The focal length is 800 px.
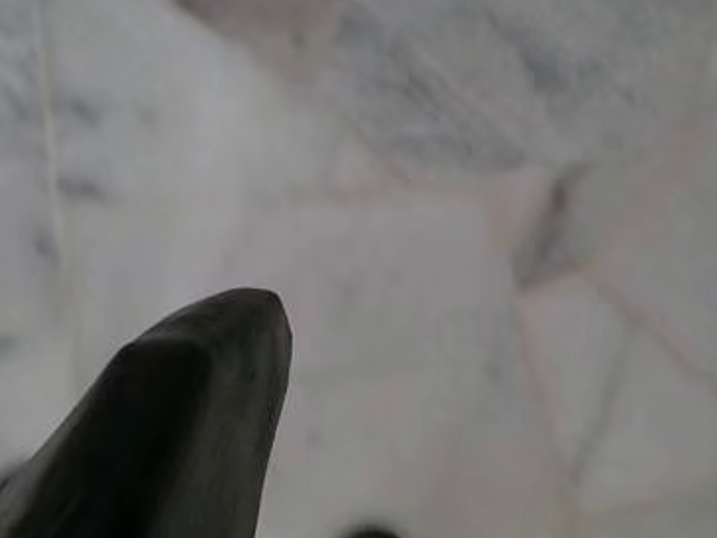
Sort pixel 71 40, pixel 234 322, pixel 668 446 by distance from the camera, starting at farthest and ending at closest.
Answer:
pixel 71 40
pixel 668 446
pixel 234 322

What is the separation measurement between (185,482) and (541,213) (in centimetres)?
61.7

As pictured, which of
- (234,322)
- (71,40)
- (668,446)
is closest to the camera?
(234,322)

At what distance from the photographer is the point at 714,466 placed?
0.619 metres

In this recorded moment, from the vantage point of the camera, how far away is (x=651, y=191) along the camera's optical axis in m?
0.649

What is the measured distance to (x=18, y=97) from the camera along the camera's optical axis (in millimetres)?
711

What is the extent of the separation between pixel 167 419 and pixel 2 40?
75.2cm

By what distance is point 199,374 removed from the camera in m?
0.071

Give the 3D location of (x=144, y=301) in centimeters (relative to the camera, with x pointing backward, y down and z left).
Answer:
(-67.8, 2.7, 17.8)

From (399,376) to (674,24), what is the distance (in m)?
0.381

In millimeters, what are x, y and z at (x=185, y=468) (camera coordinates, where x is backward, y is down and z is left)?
(-65, 16, 14)

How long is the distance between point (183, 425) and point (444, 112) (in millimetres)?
631

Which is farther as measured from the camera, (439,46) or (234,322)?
(439,46)

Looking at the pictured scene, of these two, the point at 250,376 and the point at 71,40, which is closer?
the point at 250,376

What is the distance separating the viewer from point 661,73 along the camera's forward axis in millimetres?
660

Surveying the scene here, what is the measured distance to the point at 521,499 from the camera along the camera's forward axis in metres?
0.631

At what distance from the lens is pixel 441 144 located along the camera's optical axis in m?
0.671

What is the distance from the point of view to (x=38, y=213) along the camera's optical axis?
69.5 cm

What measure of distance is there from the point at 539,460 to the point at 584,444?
39 millimetres

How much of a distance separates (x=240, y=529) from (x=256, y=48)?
25.73 inches

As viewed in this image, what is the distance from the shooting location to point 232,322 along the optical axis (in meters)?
0.084

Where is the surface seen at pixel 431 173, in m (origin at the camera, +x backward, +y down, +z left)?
(-0.669, -0.080, -0.062)

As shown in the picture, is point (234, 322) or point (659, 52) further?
point (659, 52)
